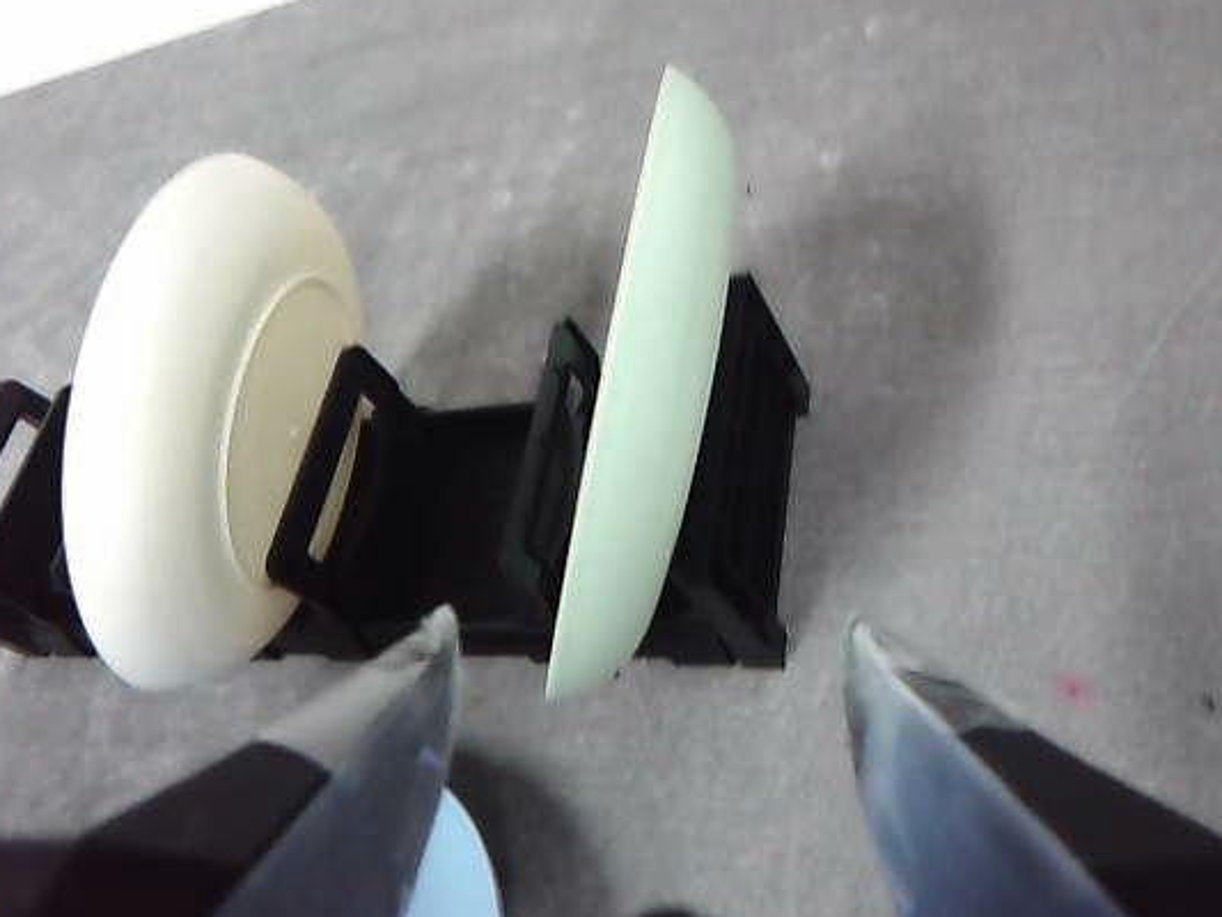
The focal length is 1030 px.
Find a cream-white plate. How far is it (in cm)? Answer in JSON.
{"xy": [200, 413], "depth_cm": 31.6}
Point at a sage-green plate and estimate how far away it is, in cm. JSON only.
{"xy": [649, 381], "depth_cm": 23.9}
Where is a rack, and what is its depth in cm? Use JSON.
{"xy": [439, 516], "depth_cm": 45.5}
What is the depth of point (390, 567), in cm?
44.1
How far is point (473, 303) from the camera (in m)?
0.525
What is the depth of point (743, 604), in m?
0.330
